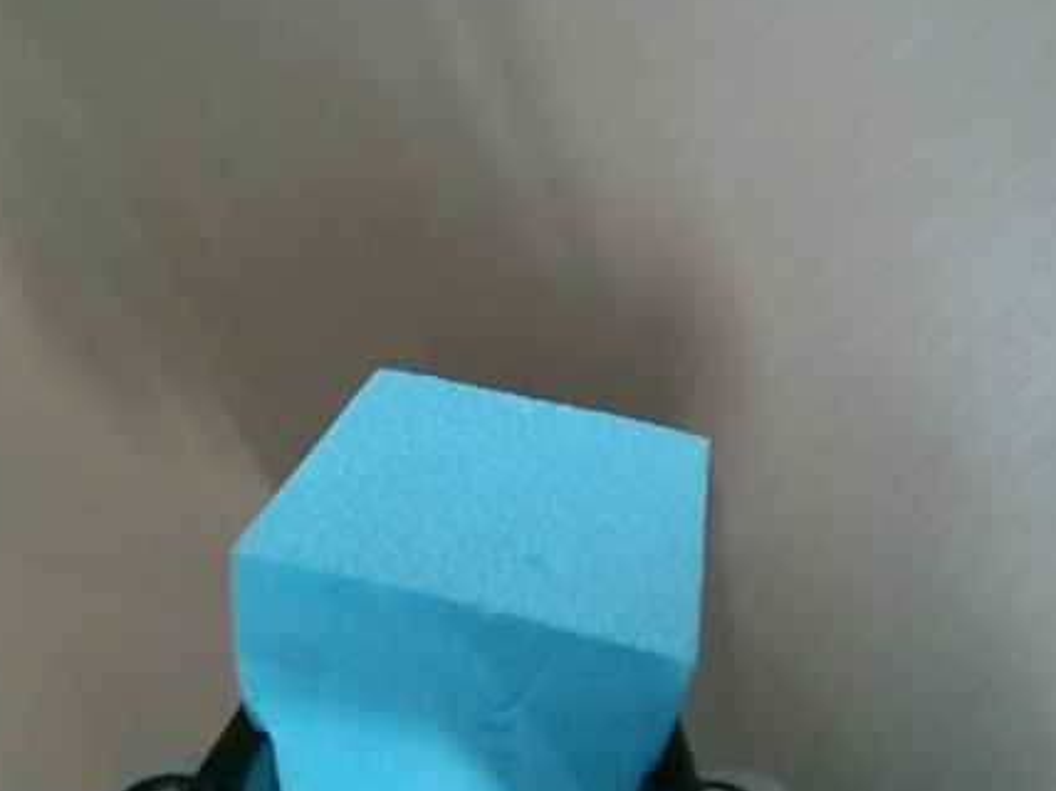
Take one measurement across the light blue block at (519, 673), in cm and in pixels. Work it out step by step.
Physical size ≈ 5.6 cm
Edges: (234, 602), (675, 713)
Size in the image = √((675 - 234)² + (713 - 602)²) = 455 px
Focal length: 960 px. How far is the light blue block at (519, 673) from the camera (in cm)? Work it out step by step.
Distance = focal length × physical size / size in the image = 960 × 5.6 / 455 = 11.8 cm
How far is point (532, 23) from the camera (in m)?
0.168
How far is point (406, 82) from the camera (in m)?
0.176
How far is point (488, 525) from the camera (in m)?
0.125
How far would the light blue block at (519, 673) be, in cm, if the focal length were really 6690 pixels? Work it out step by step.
Distance = focal length × physical size / size in the image = 6690 × 5.6 / 455 = 82.3 cm
